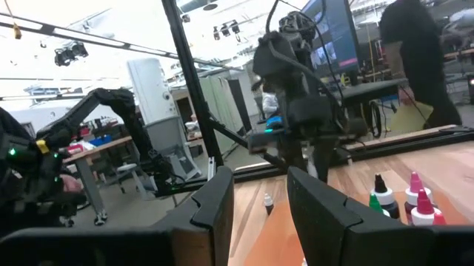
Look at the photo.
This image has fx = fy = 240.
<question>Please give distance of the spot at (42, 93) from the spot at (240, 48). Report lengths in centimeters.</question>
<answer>Around 359.6 centimeters.</answer>
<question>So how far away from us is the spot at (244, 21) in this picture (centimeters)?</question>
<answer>Roughly 460.3 centimeters from the viewpoint.</answer>
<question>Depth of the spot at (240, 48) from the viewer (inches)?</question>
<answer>Looks like 187.2 inches.</answer>
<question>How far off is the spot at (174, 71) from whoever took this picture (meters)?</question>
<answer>Somewhere near 4.695 meters.</answer>
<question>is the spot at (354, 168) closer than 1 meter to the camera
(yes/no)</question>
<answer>Yes</answer>
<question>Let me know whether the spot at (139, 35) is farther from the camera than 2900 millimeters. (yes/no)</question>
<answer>Yes</answer>
